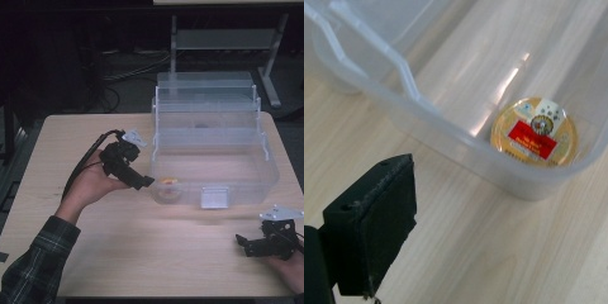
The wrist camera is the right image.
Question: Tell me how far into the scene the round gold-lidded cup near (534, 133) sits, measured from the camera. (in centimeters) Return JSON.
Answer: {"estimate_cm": 21.5}

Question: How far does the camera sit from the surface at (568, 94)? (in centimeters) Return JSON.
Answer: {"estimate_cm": 25.0}

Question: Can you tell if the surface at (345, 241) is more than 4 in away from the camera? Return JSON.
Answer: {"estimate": false}

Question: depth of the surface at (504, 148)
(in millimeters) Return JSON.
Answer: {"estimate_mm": 215}

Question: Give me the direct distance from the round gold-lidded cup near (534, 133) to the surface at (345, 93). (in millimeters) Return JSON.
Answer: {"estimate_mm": 193}

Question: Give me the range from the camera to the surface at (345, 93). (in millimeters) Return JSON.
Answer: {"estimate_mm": 292}

